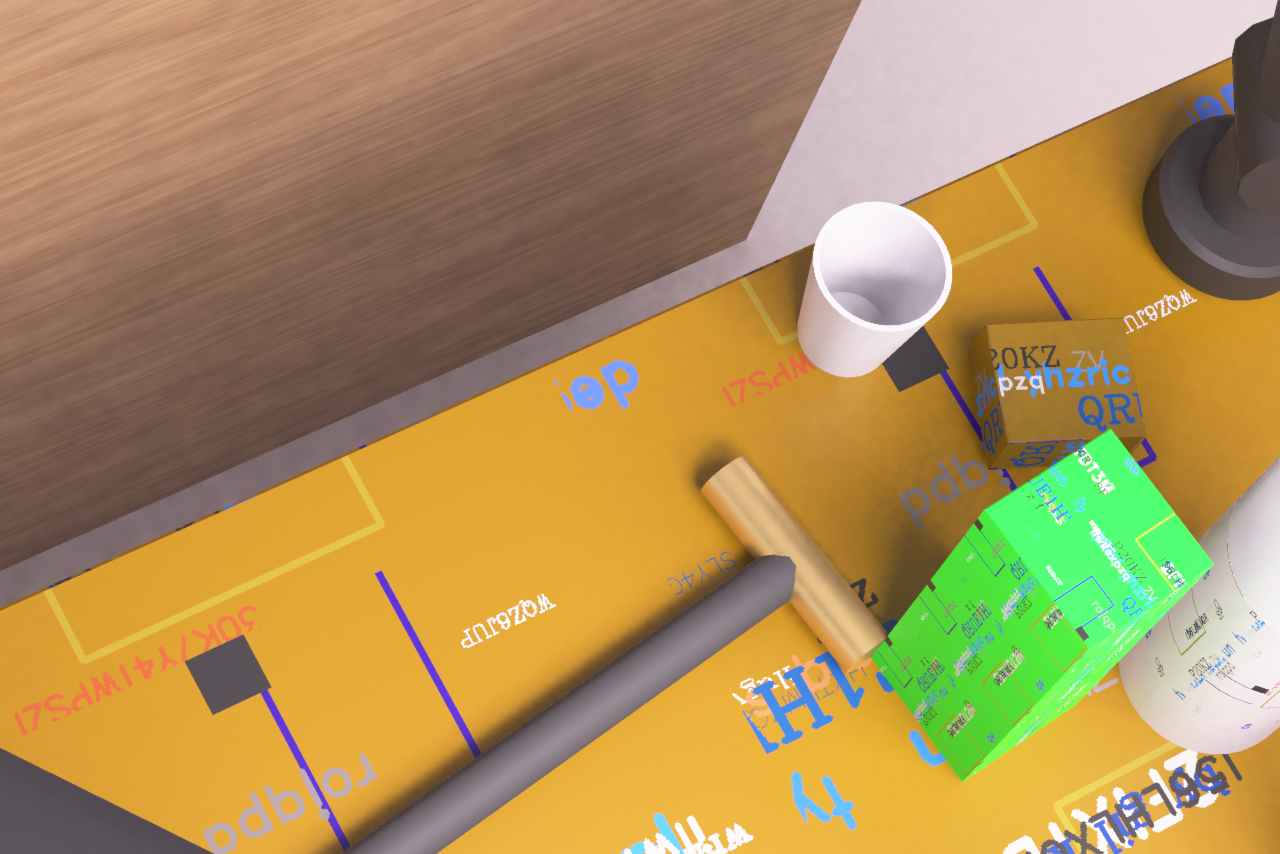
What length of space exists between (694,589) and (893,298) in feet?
0.584

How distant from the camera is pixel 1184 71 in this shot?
271.9cm

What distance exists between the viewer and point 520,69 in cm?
204.5

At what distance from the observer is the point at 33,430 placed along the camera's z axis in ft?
7.106

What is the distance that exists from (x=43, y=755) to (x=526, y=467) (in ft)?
0.866

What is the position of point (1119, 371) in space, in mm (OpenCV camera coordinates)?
(232, -27, 1611)

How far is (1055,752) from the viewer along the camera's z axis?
156.8 centimetres

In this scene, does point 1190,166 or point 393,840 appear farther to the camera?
point 1190,166

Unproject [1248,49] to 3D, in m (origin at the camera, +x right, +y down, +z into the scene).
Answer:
(0.289, -0.179, 1.584)

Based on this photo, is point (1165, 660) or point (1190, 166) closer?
point (1165, 660)

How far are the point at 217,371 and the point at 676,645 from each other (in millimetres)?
790

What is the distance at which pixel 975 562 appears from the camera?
1.423 m

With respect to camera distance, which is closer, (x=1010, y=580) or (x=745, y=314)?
(x=1010, y=580)

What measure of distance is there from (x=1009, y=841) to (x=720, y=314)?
0.291 metres

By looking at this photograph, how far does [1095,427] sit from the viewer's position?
1.597 meters

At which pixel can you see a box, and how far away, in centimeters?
(1053, 389), 160.1 centimeters

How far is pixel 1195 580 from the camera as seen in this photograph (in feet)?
4.627

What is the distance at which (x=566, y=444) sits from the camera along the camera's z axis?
1583 mm
